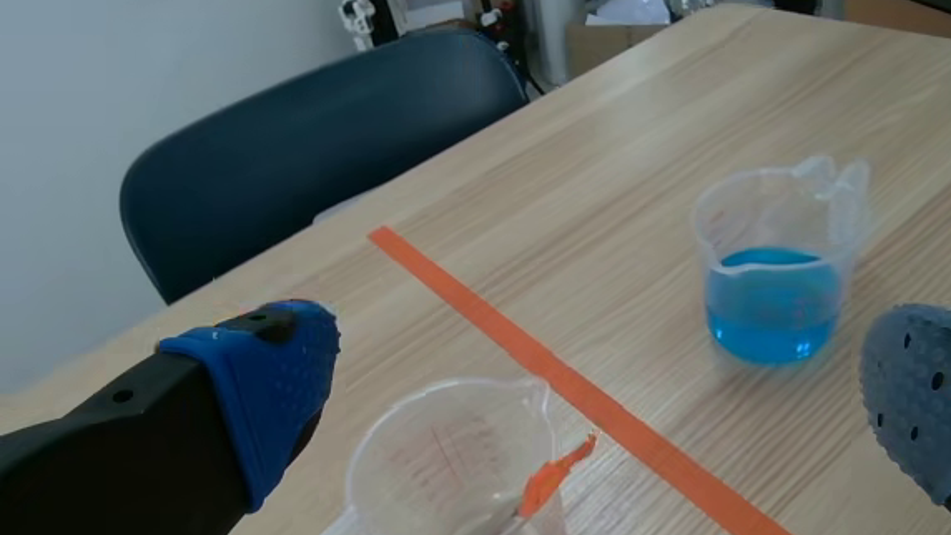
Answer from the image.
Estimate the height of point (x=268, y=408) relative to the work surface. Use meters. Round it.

0.24 m.

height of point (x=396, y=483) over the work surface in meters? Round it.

0.06 m.

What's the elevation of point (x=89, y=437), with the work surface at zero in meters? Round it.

0.26 m.

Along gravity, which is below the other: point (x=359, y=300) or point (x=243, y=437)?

Point (x=359, y=300).

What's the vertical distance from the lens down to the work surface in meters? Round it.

0.31 m.

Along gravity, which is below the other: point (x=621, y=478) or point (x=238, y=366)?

Point (x=621, y=478).

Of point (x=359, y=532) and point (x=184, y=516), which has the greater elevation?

Point (x=184, y=516).

